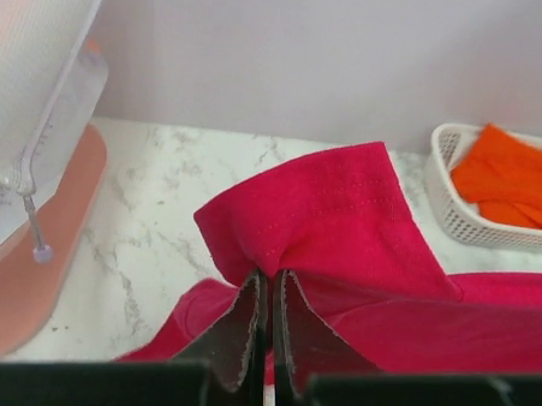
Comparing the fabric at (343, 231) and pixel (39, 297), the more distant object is pixel (39, 297).
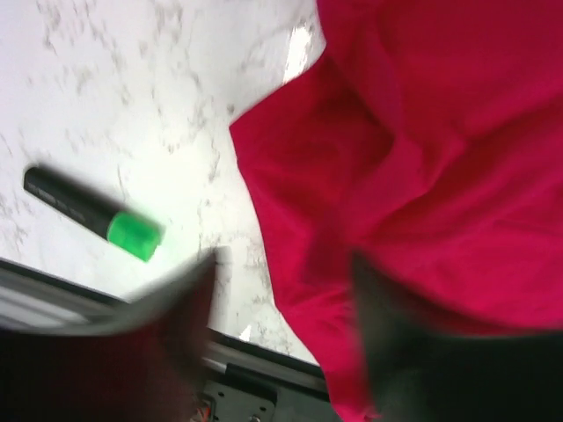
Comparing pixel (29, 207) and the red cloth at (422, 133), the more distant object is pixel (29, 207).
